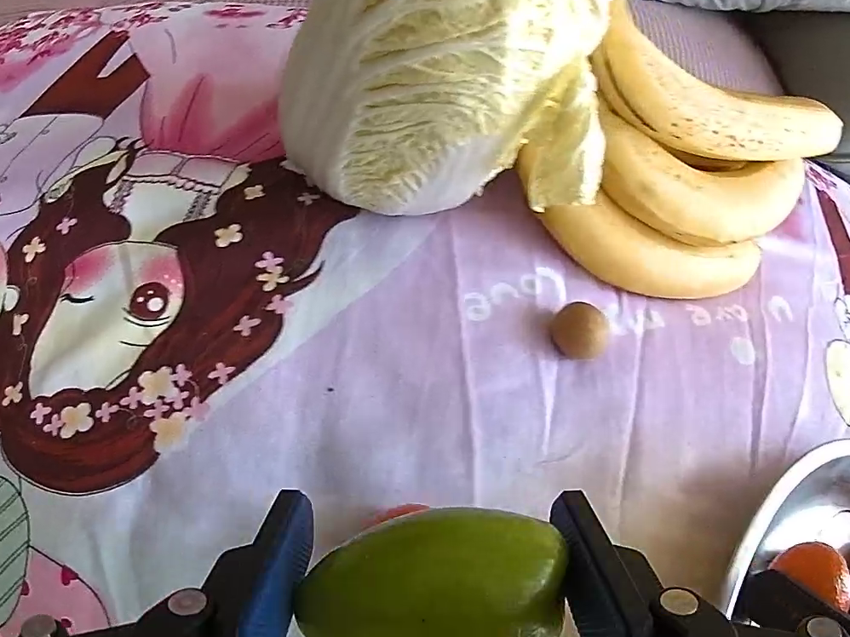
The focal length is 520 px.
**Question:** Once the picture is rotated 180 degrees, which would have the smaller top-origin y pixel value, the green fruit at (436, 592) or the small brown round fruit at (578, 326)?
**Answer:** The green fruit.

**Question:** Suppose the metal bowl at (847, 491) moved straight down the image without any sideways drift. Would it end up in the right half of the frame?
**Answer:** Yes.

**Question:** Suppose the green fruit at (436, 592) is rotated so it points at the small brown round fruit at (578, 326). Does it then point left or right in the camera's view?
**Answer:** Right.

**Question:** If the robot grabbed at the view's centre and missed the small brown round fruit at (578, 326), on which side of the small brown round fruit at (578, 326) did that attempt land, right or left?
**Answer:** Left.

